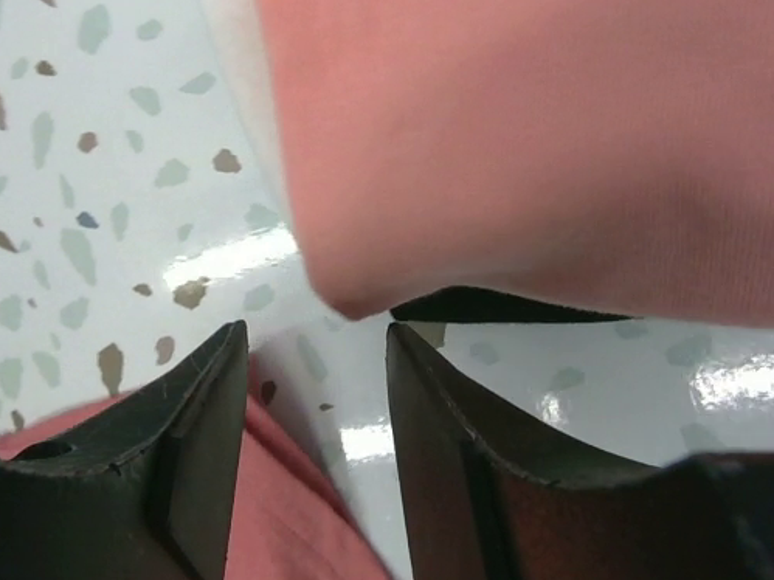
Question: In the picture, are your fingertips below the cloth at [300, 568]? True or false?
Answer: false

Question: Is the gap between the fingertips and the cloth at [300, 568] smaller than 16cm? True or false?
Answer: true

